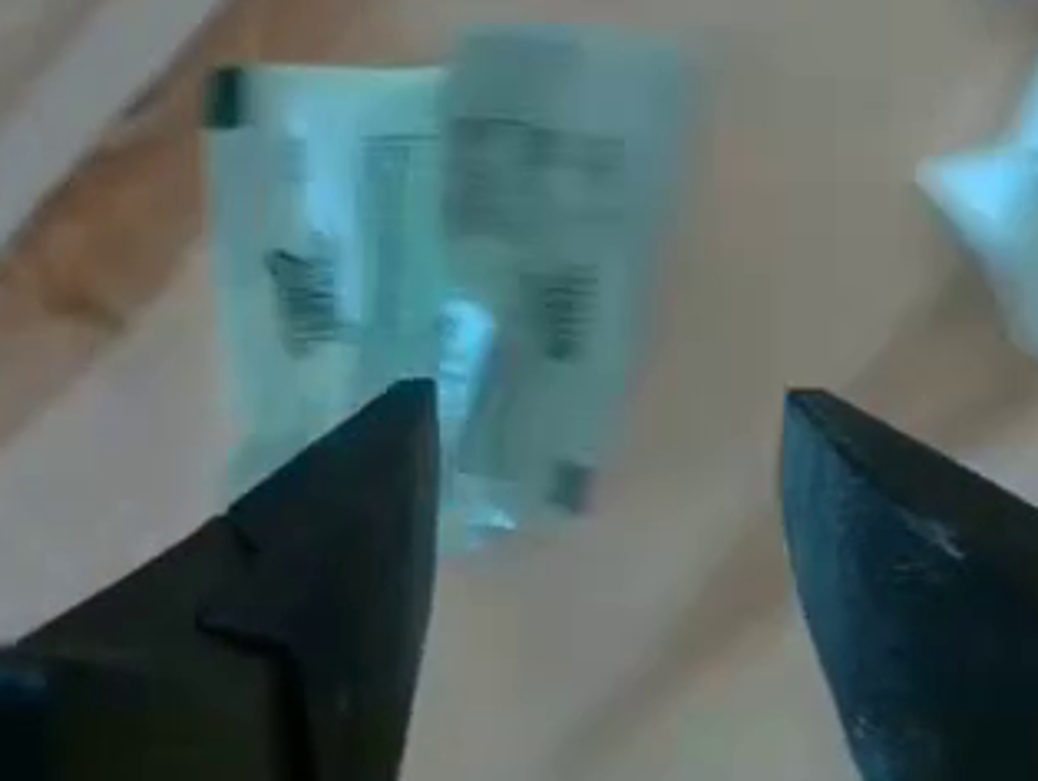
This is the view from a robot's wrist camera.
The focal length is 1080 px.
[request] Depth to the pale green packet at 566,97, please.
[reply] 13.3 cm
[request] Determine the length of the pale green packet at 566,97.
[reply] 6.6 cm
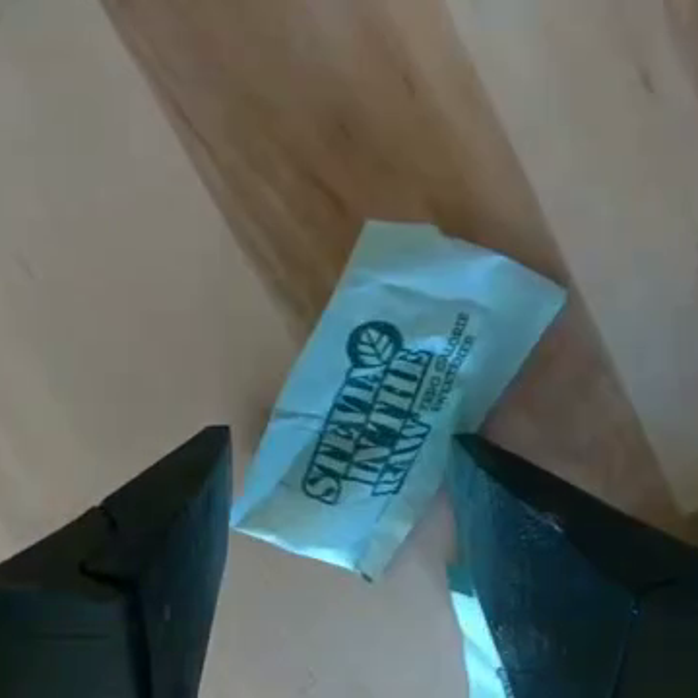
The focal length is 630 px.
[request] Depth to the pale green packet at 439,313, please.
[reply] 10.2 cm
